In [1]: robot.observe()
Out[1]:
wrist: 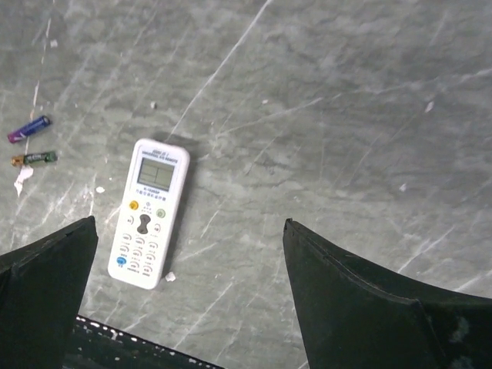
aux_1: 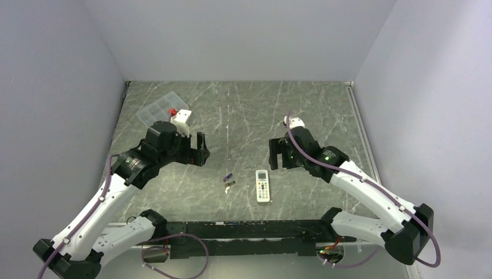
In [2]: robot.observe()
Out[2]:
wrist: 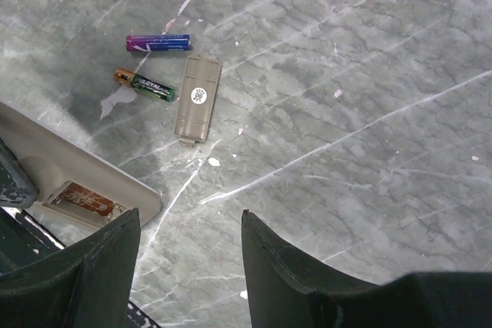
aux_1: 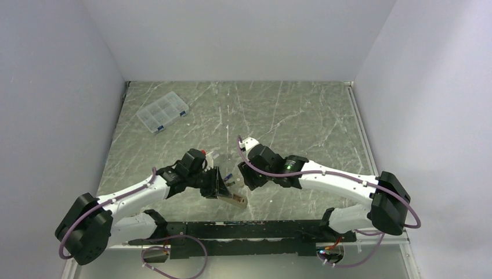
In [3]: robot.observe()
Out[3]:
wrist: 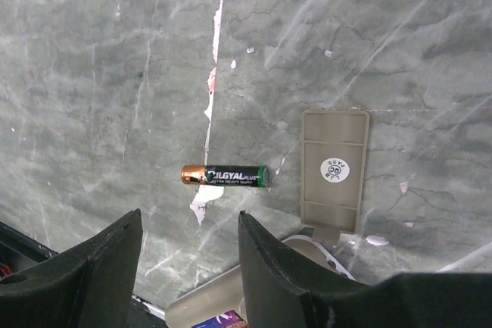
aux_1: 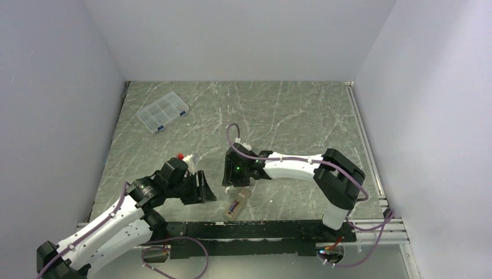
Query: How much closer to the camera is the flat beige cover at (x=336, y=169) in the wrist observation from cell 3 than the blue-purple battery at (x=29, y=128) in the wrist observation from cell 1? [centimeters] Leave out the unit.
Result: 18.2
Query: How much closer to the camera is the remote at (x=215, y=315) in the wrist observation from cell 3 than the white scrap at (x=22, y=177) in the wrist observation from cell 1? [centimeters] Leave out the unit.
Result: 14.4
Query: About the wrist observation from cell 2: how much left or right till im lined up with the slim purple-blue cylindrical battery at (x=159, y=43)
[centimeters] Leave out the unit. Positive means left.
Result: 2.3
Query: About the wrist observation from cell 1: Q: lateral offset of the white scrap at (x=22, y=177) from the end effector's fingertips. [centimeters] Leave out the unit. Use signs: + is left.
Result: 17.3
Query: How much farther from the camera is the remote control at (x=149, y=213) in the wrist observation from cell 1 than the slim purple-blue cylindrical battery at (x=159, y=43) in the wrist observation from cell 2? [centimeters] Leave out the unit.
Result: 7.3
